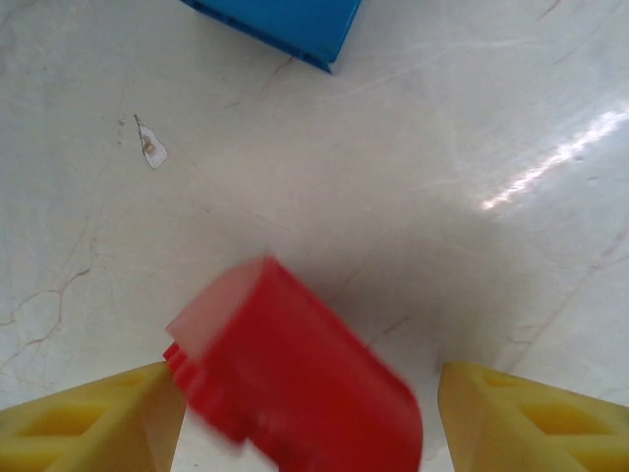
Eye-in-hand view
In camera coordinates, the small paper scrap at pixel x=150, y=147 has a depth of 3.4 inches.
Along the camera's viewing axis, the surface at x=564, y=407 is 2.7 inches out.
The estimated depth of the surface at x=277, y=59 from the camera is 3.0 inches.
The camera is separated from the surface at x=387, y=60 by 3.0 inches.
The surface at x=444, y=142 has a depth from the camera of 3.1 inches.
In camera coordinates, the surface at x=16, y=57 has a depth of 3.2 inches.
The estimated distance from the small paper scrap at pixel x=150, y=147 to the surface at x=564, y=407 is 3.8 inches.
